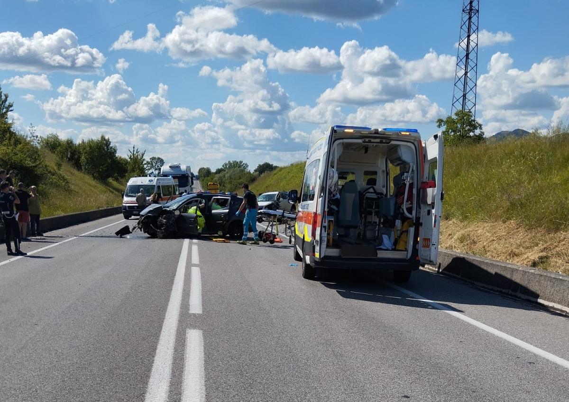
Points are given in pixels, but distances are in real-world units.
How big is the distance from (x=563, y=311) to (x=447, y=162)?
49.0 feet

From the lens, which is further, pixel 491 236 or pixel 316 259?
pixel 491 236

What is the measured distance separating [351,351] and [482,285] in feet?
19.2

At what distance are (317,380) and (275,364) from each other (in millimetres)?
550

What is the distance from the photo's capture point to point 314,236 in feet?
31.0

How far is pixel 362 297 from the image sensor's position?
889 cm

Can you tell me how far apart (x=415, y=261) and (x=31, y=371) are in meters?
6.55

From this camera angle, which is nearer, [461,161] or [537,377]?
[537,377]

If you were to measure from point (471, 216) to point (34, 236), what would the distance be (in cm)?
1405

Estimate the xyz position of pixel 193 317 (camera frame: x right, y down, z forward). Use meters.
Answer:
(-1.11, 1.43, 6.91)

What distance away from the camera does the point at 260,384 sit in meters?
4.55

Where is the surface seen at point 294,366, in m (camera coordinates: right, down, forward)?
(0.09, 1.48, 5.06)

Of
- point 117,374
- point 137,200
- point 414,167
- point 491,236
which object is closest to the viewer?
point 117,374

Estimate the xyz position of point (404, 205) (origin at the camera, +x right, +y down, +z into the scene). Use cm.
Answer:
(210, 8, 988)

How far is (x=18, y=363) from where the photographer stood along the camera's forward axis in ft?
16.3

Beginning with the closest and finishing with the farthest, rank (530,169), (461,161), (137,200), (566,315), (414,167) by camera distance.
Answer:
(566,315) < (414,167) < (530,169) < (461,161) < (137,200)

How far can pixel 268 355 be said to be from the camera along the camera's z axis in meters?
5.38

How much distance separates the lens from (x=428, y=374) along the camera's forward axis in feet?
16.2

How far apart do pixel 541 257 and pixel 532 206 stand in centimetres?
269

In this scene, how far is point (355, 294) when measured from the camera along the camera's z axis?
9.21 m

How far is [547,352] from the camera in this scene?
19.1 feet

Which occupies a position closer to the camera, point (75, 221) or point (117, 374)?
point (117, 374)

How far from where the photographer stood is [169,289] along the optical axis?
888cm
